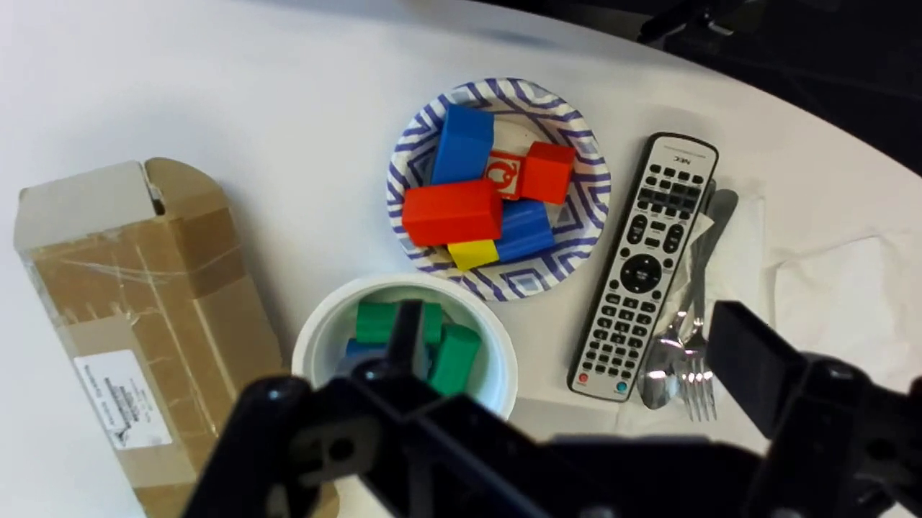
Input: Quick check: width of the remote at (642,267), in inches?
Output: roughly 2.0 in
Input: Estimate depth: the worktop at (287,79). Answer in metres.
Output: roughly 0.364 m
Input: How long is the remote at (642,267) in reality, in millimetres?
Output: roughly 204 mm
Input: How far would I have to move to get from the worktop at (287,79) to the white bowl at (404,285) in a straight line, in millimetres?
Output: roughly 163 mm
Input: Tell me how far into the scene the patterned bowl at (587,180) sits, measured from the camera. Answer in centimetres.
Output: roughly 36.4 cm
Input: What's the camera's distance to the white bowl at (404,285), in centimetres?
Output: roughly 36.0 cm
